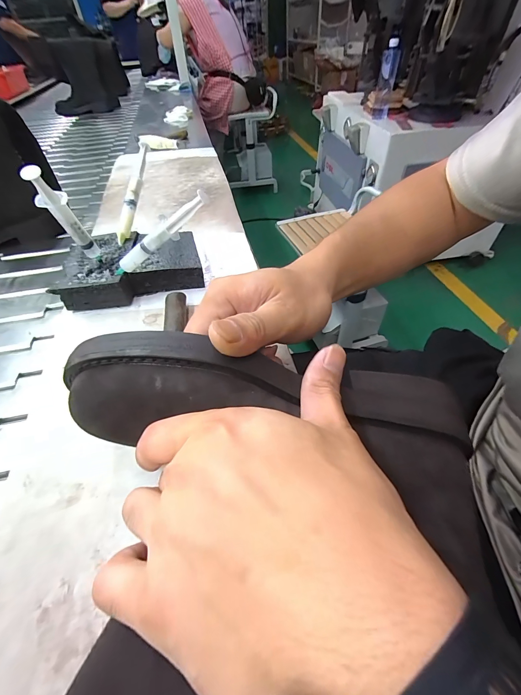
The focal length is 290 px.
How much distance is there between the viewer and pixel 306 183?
7.486 ft

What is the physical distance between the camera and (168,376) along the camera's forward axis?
165 mm

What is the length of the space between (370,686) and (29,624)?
0.211m

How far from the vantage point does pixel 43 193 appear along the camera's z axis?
26.8 cm

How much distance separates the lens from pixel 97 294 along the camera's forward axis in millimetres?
343

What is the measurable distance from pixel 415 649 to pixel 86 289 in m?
0.382

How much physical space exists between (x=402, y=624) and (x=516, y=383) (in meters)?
0.254

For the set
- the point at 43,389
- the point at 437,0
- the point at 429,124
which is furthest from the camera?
the point at 429,124

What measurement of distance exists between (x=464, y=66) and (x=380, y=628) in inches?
61.47

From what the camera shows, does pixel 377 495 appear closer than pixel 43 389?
Yes

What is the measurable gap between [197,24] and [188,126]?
1.377 metres

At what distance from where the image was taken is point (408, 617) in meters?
0.072

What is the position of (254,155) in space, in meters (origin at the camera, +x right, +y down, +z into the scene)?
(-0.047, -1.459, 2.230)

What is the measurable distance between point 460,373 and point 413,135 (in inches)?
45.61

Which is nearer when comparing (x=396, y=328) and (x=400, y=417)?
(x=400, y=417)

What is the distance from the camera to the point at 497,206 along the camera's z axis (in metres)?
0.281

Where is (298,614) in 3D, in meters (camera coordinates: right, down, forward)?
(0.010, 0.072, 0.079)

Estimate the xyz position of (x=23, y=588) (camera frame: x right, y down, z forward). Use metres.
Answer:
(-0.149, 0.151, 0.185)

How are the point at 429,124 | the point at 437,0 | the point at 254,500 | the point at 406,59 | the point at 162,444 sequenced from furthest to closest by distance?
the point at 406,59
the point at 429,124
the point at 437,0
the point at 162,444
the point at 254,500

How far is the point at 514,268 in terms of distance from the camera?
128.7cm

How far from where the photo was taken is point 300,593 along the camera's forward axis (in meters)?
0.081

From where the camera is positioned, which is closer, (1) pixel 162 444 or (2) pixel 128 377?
(1) pixel 162 444

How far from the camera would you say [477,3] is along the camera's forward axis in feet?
2.805
